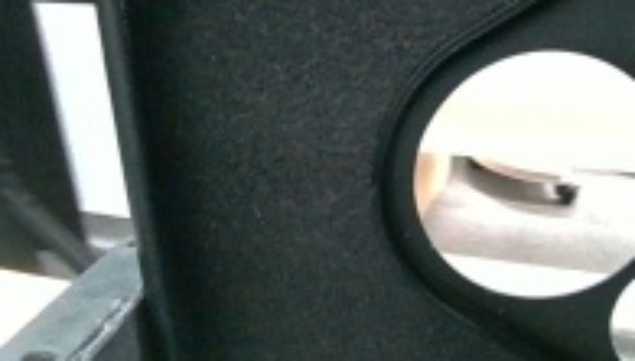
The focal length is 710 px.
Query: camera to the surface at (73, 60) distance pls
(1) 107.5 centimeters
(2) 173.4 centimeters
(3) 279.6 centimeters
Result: 2
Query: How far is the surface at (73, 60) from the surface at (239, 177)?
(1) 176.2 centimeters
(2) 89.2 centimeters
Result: 1
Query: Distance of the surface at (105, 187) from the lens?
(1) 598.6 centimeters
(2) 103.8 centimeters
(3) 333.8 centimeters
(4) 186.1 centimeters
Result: 4
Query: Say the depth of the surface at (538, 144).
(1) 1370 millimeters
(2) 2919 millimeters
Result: 1
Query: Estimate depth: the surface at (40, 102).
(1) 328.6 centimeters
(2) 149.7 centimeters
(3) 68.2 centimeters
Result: 2
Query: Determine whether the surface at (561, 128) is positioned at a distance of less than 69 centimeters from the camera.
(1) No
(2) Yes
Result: 1
